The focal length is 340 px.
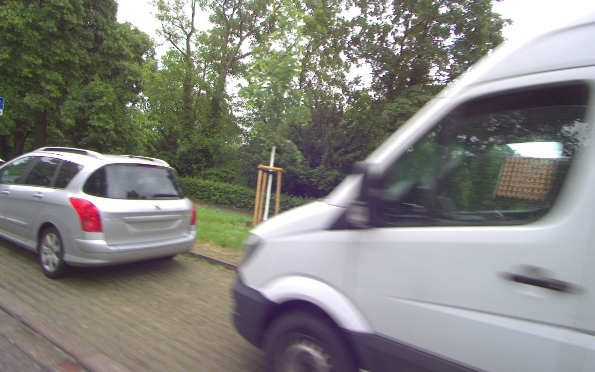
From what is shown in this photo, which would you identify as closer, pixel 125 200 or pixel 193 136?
pixel 125 200

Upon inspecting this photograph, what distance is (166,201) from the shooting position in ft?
14.8

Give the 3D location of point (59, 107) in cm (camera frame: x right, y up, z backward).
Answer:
(-1261, 401, -1822)

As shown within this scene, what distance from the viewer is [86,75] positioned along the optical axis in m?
19.6

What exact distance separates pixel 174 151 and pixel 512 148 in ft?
84.9

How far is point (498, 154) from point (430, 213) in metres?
0.43

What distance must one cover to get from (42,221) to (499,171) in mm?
4899

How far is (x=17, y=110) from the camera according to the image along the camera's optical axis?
1420cm

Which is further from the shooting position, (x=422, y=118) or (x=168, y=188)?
(x=168, y=188)

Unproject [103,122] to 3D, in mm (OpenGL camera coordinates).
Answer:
(-8914, 2795, -15730)

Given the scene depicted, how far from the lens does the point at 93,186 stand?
3910 millimetres

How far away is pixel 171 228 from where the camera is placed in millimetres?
4594

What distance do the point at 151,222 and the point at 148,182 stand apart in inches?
19.3

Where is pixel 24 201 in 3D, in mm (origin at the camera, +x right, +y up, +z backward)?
(-3598, -203, -4528)

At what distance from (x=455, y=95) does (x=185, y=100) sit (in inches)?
986

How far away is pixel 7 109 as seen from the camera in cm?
1388

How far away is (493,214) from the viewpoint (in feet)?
5.18

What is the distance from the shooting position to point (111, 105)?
1606 centimetres

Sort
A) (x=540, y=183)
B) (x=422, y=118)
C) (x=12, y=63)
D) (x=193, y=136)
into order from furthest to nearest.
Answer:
(x=193, y=136)
(x=12, y=63)
(x=422, y=118)
(x=540, y=183)

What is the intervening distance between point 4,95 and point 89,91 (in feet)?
9.96

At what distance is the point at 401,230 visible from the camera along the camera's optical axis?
1772mm

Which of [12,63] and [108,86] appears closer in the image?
[12,63]

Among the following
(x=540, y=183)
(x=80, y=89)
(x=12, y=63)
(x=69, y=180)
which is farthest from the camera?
(x=80, y=89)
